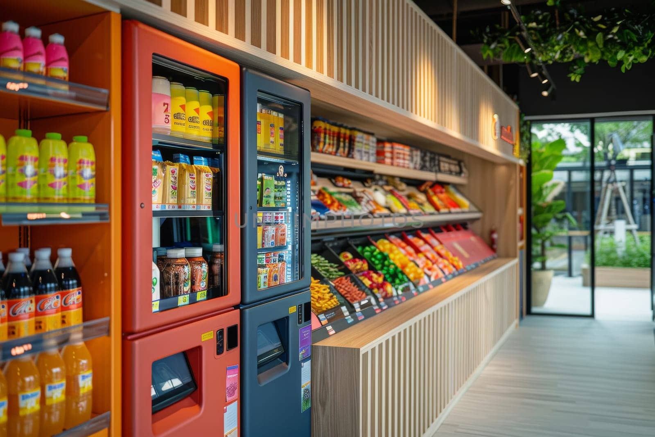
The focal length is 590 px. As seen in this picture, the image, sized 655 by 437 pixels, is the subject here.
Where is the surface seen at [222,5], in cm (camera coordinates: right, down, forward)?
(-36, -74, 206)

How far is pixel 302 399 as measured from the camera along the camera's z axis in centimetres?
275

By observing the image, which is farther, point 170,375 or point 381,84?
point 381,84

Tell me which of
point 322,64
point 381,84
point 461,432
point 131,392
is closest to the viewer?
point 131,392

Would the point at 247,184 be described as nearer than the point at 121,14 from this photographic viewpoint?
No

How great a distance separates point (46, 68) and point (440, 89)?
3.37 meters

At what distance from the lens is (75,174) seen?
169 centimetres

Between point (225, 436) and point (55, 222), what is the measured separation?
109 centimetres

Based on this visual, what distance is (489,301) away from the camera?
6109 millimetres

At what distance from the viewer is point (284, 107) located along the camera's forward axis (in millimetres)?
2691

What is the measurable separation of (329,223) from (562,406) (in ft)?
8.52

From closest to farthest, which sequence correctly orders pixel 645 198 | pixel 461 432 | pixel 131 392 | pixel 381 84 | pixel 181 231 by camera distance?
1. pixel 131 392
2. pixel 181 231
3. pixel 381 84
4. pixel 461 432
5. pixel 645 198

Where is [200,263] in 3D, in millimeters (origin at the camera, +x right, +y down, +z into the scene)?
(-465, 165, 2174)

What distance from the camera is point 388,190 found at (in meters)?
5.16

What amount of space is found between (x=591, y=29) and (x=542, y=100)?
2.80 m

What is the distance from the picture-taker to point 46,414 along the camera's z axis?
163 cm

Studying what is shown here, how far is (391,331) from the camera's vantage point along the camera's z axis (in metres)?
3.28

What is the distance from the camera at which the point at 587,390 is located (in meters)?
5.08

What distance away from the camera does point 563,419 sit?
14.5 ft

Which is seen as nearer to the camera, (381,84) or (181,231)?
(181,231)

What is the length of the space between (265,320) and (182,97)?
0.95 m

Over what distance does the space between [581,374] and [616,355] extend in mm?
980

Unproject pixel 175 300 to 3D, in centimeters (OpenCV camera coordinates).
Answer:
(-51, 28, 200)
